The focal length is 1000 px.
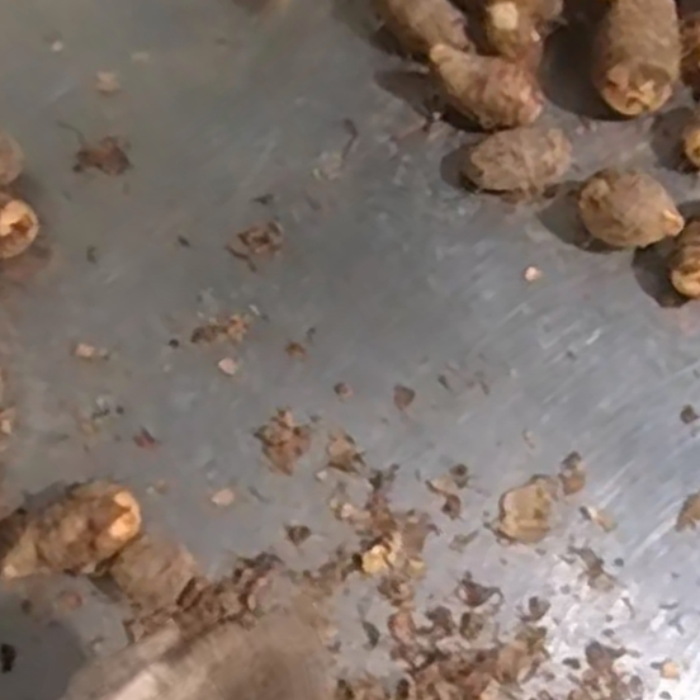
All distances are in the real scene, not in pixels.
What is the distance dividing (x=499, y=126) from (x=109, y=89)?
0.839ft

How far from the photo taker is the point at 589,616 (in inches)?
20.70

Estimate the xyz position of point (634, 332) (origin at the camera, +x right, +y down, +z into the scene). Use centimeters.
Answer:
(16.9, -1.0, 58.5)

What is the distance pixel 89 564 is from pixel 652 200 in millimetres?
371

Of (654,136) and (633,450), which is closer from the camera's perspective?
(633,450)

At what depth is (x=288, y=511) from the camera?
1.811ft

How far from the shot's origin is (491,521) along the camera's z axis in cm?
54.5

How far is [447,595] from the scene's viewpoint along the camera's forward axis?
20.94 inches

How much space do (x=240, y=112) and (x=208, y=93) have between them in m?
0.027

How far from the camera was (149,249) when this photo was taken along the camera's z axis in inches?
24.57

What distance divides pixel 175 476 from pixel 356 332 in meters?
0.132

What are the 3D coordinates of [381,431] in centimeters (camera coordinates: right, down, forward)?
(1.8, 4.7, 56.9)

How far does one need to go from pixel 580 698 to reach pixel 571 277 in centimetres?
24.3

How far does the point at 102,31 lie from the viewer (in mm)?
695

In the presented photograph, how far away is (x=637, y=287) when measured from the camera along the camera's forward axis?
597 millimetres

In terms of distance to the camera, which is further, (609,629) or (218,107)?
(218,107)

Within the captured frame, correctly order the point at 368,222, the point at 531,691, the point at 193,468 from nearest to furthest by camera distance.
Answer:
the point at 531,691 → the point at 193,468 → the point at 368,222

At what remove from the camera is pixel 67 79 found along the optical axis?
2.211 feet

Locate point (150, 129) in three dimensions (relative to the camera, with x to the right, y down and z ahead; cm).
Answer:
(-12.8, -14.1, 65.6)

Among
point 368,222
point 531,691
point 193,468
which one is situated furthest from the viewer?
point 368,222

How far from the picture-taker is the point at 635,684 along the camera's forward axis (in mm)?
512

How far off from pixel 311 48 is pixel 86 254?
8.09 inches

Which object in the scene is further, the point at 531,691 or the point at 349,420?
the point at 349,420
